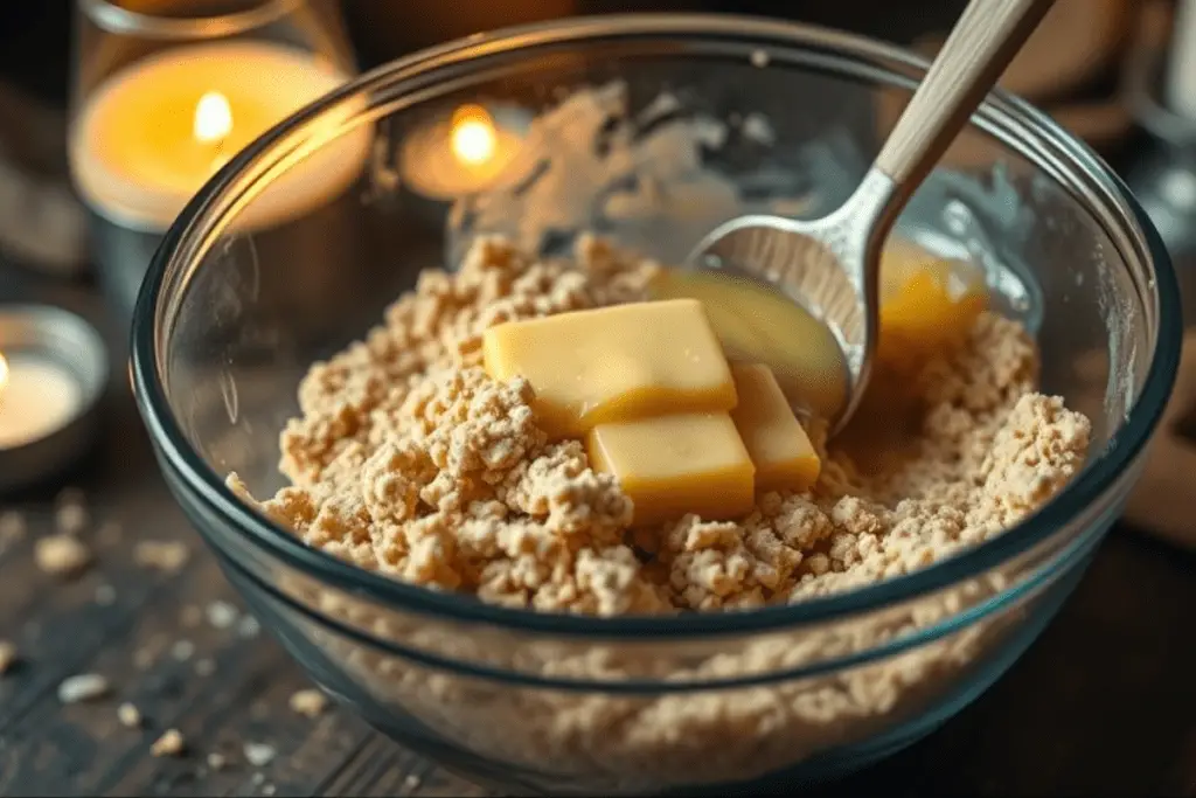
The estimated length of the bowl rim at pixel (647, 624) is 18.5 cm.
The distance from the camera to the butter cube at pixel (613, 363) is 44.4 cm.
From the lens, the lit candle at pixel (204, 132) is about 62.0 cm away.
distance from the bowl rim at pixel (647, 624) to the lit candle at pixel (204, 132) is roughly 28.6 cm
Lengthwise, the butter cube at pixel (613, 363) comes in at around 4.6 cm.
